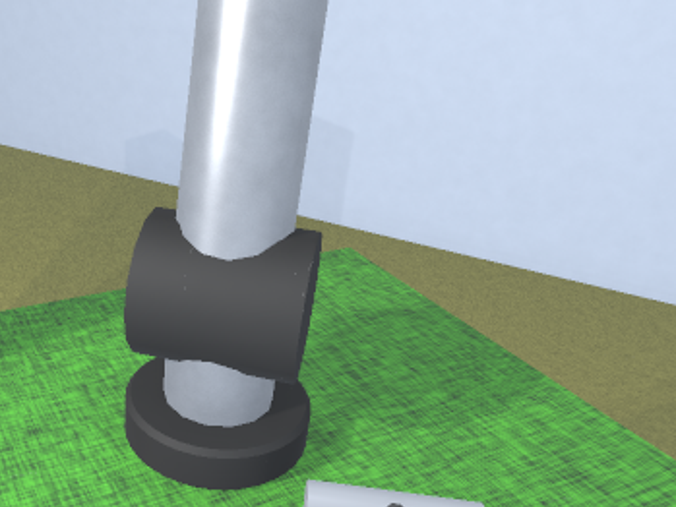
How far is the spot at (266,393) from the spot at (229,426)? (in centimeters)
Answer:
3.5
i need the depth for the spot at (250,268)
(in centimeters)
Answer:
48.2
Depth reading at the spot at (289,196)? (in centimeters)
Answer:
49.3
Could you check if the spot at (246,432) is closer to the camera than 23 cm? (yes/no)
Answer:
no
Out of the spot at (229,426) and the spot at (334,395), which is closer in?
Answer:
spot at (229,426)
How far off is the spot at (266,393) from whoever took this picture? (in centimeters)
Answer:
54.3
